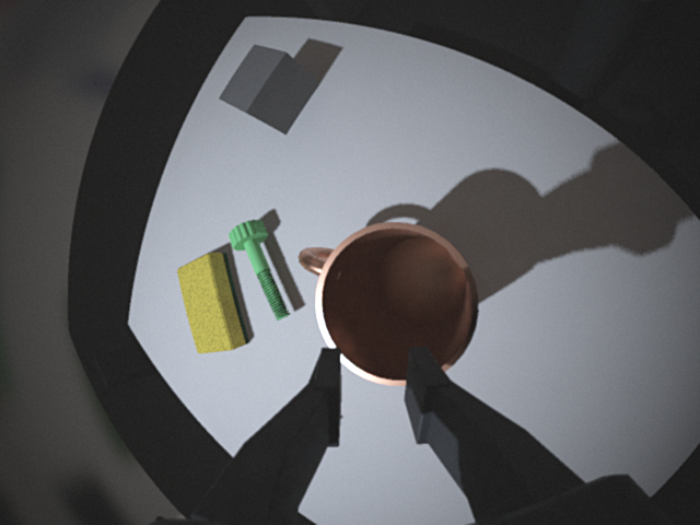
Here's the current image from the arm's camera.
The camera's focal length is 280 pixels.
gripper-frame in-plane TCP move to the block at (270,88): 8cm left, then 18cm up
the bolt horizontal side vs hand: left
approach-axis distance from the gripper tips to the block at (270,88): 14cm
